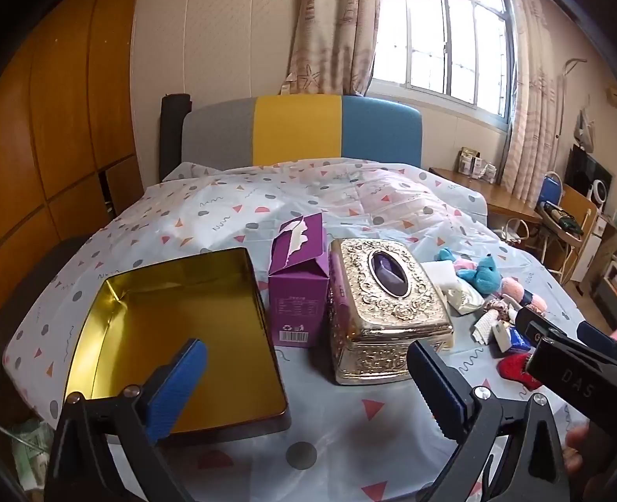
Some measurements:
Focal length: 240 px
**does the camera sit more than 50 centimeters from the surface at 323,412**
no

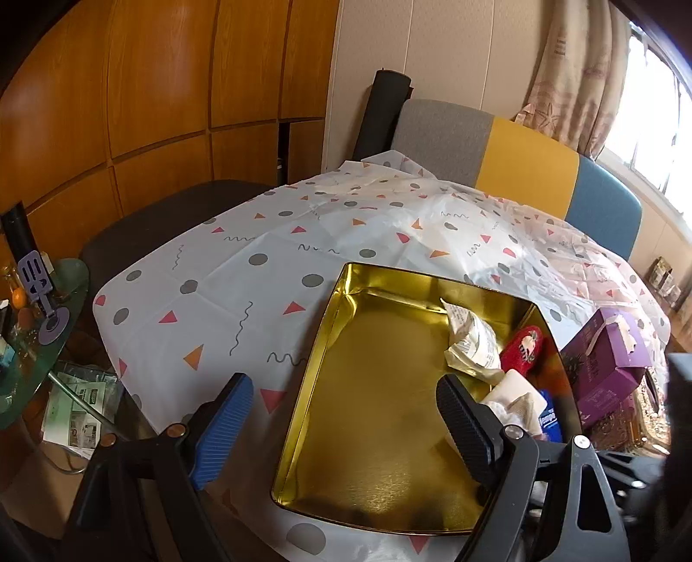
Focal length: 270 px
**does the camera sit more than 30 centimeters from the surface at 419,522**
no

